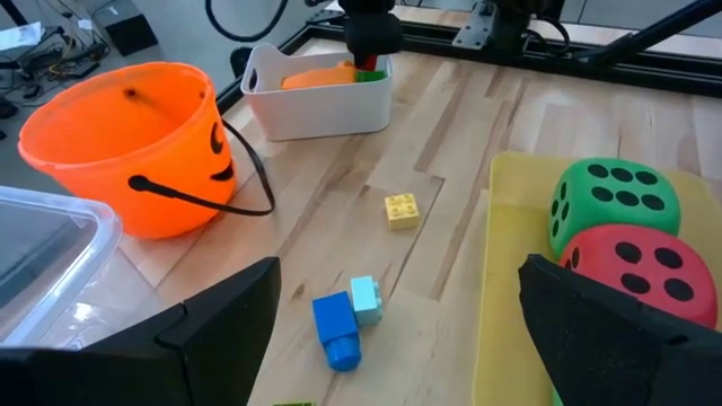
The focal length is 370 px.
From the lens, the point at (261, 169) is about 477 millimetres away.
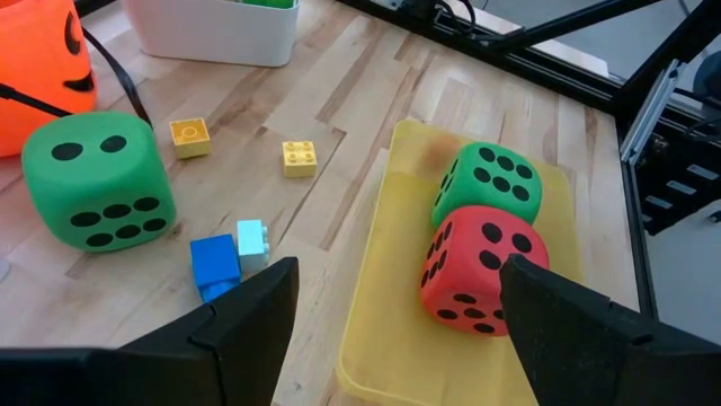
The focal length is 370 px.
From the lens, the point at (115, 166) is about 249 millimetres away.
